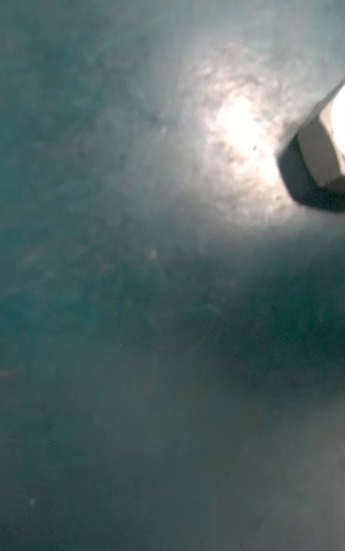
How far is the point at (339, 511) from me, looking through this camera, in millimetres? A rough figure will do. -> Estimated at 82 mm.
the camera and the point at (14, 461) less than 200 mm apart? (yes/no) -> Yes
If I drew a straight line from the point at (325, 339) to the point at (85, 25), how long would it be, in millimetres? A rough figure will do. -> Best guess: 85 mm.
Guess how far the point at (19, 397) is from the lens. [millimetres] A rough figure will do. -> It's 73 mm away.
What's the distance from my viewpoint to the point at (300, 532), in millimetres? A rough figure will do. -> Somewhere near 80 mm.
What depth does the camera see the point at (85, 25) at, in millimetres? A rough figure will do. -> Maybe 80 mm.
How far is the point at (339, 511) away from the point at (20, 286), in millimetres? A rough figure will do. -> roughly 88 mm
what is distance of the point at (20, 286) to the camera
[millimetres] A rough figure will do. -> It's 74 mm away.
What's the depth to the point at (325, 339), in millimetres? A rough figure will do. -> The camera is 85 mm from the point at (325, 339).
